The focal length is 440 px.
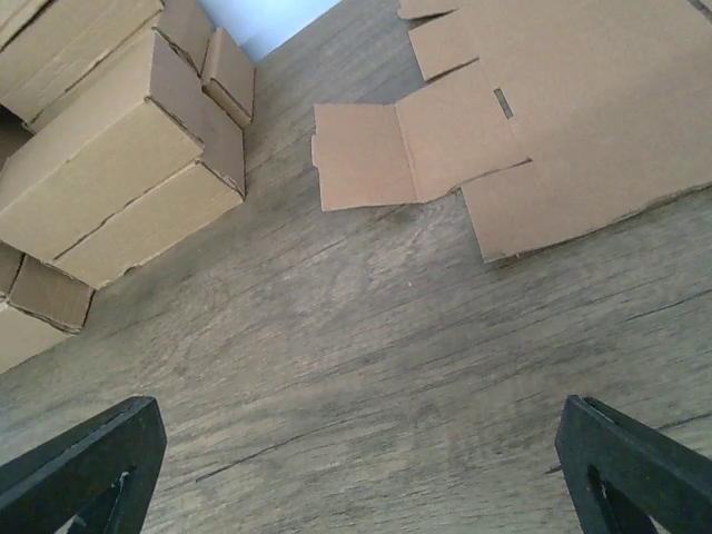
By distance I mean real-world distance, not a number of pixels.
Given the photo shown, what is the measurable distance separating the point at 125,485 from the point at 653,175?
236 mm

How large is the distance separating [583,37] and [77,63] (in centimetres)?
40.3

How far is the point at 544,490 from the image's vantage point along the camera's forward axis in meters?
0.167

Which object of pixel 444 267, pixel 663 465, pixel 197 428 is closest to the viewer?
pixel 663 465

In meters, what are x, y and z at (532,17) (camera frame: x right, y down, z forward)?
(0.121, -0.169, 0.290)

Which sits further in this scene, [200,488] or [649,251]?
[200,488]

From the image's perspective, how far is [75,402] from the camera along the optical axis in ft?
1.129

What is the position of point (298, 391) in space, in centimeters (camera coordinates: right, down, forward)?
(-3.1, 7.0, 24.4)

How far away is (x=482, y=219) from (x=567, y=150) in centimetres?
5.8

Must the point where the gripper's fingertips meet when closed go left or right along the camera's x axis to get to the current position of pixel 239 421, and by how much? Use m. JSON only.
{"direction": "left", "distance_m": 0.069}

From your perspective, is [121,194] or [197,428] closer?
[197,428]

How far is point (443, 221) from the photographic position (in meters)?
0.249

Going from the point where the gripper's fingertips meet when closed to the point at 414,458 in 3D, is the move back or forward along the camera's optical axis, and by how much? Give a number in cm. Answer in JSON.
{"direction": "forward", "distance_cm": 10.1}

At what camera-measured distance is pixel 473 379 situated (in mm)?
200

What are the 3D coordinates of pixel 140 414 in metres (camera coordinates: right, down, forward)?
(-0.045, 0.031, 0.092)

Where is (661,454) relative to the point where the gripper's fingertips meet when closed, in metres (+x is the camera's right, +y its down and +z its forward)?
(0.048, -0.004, -0.026)

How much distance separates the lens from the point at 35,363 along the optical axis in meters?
0.402

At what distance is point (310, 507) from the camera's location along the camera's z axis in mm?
210

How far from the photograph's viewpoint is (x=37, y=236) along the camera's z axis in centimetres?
34.3

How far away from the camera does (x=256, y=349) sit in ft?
0.900

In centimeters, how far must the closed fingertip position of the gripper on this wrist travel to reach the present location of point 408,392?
12.3

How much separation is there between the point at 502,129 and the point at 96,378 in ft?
1.155

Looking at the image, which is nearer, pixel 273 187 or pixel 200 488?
pixel 200 488

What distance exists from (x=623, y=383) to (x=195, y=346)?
0.257 meters

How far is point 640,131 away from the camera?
8.45 inches

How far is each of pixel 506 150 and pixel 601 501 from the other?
204 mm

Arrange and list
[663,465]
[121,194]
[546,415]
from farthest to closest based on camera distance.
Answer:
[121,194], [546,415], [663,465]
